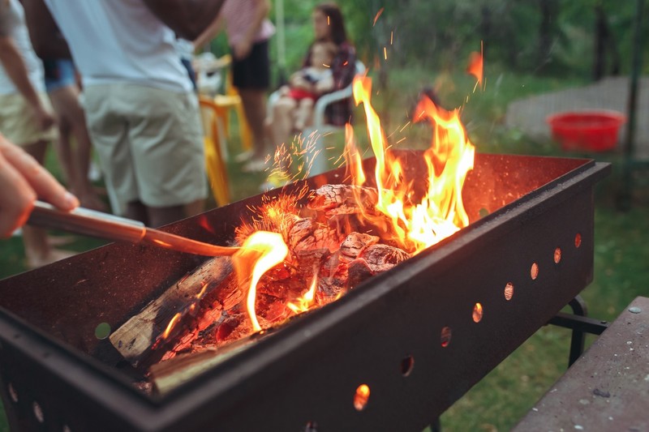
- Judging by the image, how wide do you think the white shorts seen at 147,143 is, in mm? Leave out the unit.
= 395
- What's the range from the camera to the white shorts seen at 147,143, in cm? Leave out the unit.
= 302.3
